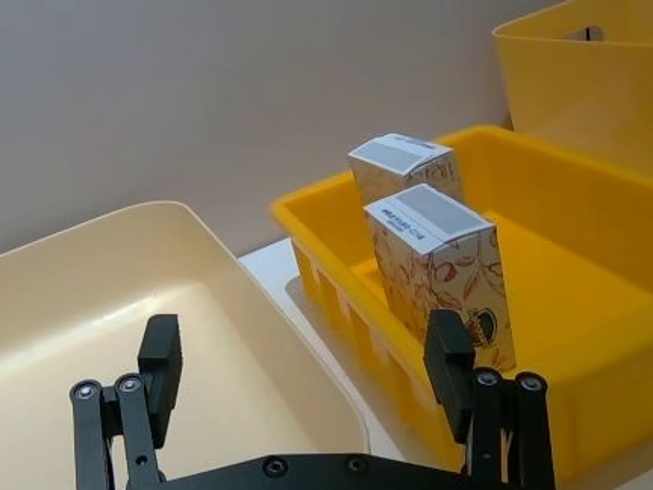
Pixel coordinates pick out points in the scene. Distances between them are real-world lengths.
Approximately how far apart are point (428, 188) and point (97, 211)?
0.896 ft

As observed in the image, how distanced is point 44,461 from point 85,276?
14.7 centimetres

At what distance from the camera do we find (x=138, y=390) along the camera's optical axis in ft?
0.513

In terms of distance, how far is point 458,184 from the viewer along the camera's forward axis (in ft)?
1.130

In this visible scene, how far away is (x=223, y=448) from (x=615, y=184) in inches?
10.21

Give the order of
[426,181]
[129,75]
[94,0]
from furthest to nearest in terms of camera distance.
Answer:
[129,75] → [94,0] → [426,181]

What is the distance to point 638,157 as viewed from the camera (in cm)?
43.0

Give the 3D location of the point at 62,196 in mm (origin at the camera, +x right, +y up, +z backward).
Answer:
(-198, 36, -434)

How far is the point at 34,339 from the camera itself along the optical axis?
43.5 cm

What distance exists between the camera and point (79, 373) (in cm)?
40.3

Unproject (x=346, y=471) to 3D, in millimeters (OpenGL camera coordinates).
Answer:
(4, -48, -130)

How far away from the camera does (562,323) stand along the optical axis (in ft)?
1.135

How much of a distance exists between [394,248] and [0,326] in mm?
315

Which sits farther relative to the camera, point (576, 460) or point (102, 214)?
point (102, 214)

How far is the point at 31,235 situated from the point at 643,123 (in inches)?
17.41

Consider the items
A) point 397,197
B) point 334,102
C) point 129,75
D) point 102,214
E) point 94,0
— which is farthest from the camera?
point 334,102

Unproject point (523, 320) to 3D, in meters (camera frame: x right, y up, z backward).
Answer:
(0.114, -0.044, -0.356)

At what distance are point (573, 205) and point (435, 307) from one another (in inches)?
6.57

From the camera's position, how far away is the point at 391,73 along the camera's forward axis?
0.516m

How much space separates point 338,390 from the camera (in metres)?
0.230

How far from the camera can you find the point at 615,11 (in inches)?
22.63

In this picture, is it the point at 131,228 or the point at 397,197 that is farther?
the point at 131,228

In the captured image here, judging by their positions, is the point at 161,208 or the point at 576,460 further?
the point at 161,208
